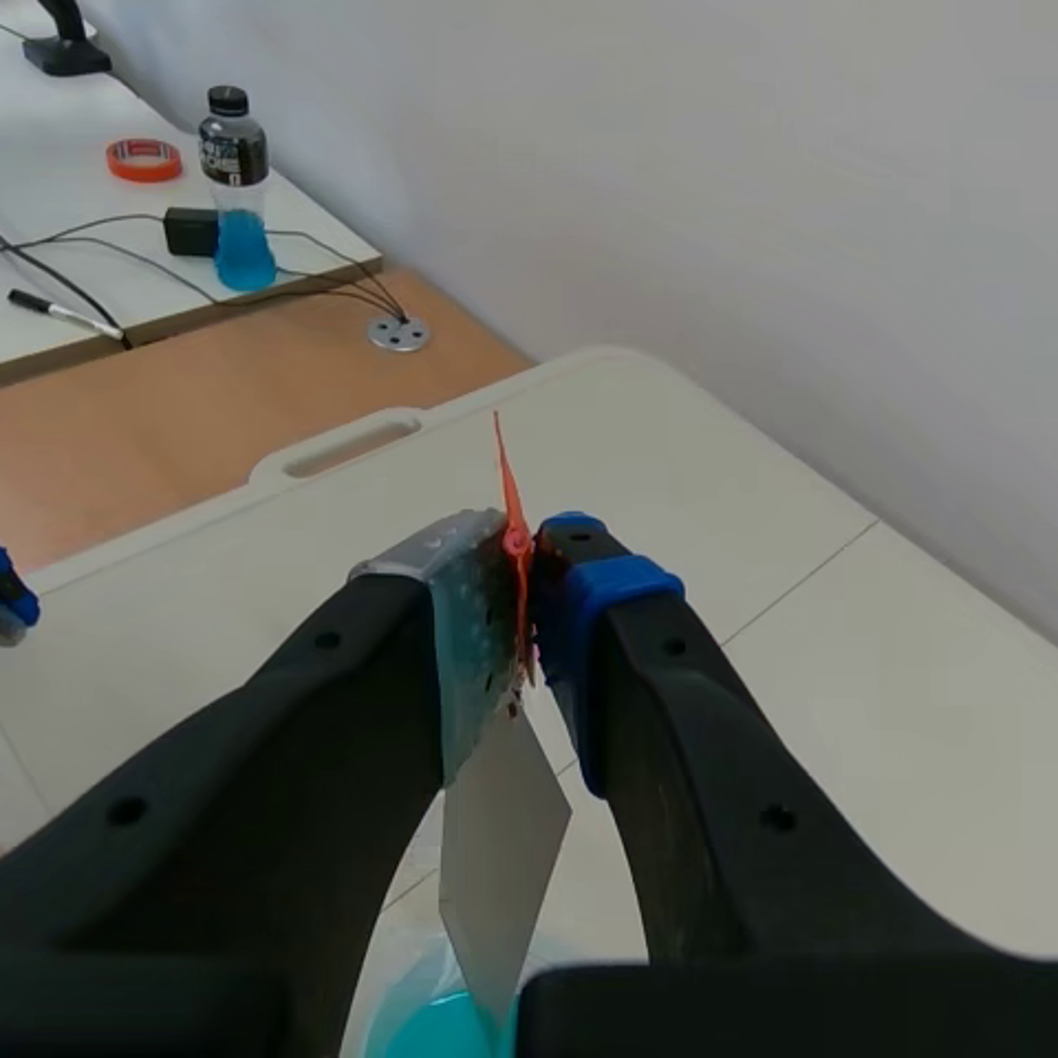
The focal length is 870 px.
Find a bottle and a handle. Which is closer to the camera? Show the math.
Bottle: pixel (232, 137), depth ≈ 90.5 cm
Handle: pixel (373, 430), depth ≈ 60.6 cm
Compare the depths: 60.6 < 90.5
Answer: handle
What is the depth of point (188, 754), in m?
0.070
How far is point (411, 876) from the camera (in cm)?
39.5
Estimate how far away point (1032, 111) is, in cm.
56.5
